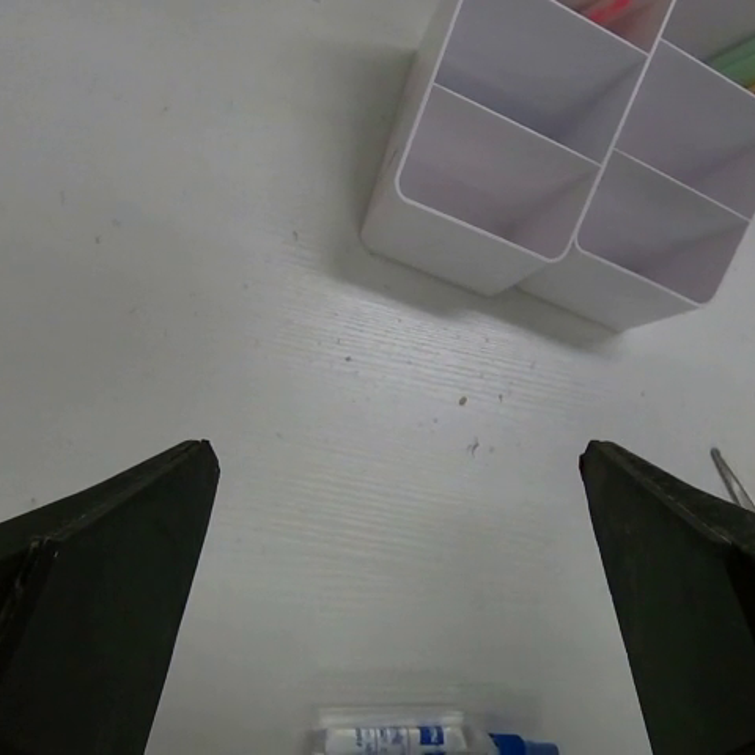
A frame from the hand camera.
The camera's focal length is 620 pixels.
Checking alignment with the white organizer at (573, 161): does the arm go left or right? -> right
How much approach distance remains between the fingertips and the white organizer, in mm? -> approximately 192 mm
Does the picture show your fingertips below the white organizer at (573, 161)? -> yes
